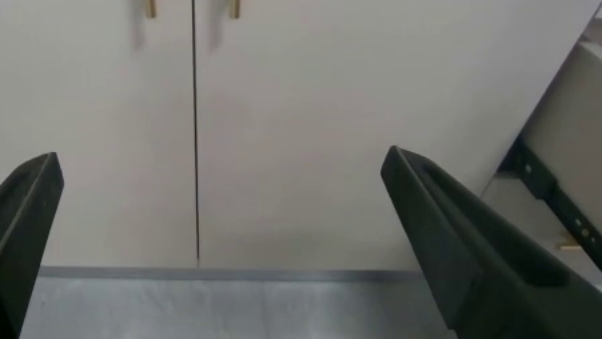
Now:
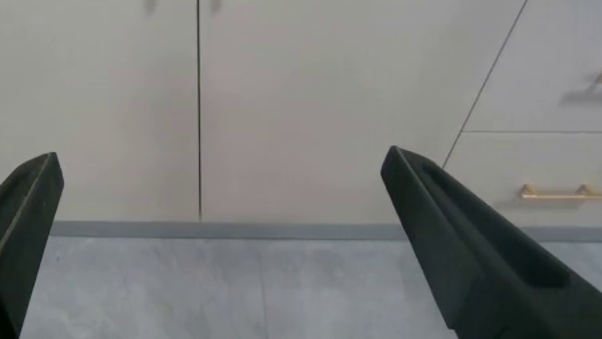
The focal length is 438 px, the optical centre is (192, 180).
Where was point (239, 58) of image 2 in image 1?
[242, 99]
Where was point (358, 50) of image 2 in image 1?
[379, 90]
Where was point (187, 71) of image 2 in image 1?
[182, 113]
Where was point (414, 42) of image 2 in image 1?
[445, 81]
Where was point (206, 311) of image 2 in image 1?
out of view
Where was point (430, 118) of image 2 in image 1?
[458, 162]
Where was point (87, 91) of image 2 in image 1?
[68, 134]
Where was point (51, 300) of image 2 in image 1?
out of view
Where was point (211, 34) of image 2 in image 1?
[210, 73]
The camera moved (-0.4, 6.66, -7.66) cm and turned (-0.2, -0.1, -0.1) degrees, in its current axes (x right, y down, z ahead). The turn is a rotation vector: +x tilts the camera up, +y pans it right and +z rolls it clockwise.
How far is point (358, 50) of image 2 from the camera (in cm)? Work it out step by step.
Same point in image 1: (379, 90)
Lens distortion: small
With the camera's turn undone = (379, 90) rotated by (0.2, 0.1, 0.1) degrees = (380, 89)
Parallax in y = 89 - 50 = 39 px
Pixels from centre = 89 - 180 = -91 px
Depth = (focal length × move down - pixels from centre × move ahead) / parallax = (438 × 6.66 - (-91) × (-7.66)) / 39 = (2917.08 - 697.06) / 39 = 2220.02 / 39 = 56.9 cm
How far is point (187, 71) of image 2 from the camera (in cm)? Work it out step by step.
Same point in image 1: (182, 113)
Lens distortion: small
With the camera's turn undone = (182, 113) rotated by (0.2, 0.1, 0.1) degrees = (183, 111)
Parallax in y = 111 - 71 = 40 px
Pixels from centre = 111 - 180 = -69 px
Depth = (focal length × move down - pixels from centre × move ahead) / parallax = (438 × 6.66 - (-69) × (-7.66)) / 40 = (2917.08 - 528.54) / 40 = 2388.54 / 40 = 59.7 cm
